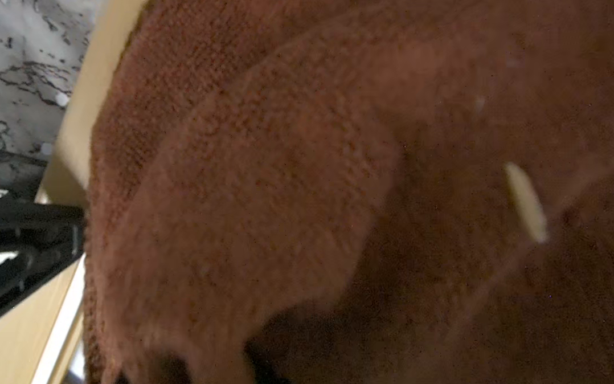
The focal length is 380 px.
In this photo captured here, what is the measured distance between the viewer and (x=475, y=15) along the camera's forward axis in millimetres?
78

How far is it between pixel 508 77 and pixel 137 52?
7.5 centimetres

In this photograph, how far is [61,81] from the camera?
4.05 inches

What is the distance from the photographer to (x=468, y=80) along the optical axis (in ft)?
0.262

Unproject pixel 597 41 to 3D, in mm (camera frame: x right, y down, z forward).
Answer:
(51, -26, 83)

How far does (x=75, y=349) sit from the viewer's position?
0.121 metres

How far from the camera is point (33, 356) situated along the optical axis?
11.3 centimetres

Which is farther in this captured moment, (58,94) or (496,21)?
(58,94)

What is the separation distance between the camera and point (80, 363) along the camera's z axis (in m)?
0.124

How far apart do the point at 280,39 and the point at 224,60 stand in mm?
13

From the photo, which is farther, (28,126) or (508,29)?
(28,126)

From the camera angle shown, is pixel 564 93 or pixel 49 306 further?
pixel 49 306

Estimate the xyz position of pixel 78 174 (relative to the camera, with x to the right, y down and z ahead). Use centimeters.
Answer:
(-6.3, -0.4, 9.5)

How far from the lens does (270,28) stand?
3.20 inches

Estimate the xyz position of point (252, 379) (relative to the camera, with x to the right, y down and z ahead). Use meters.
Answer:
(-0.012, 0.034, 0.082)

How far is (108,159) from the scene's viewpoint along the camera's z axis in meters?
0.083

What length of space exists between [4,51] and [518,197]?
142 mm

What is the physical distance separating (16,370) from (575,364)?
0.145m

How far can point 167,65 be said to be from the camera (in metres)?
0.080

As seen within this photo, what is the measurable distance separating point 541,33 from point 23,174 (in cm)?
13.1

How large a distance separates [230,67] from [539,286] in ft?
0.256
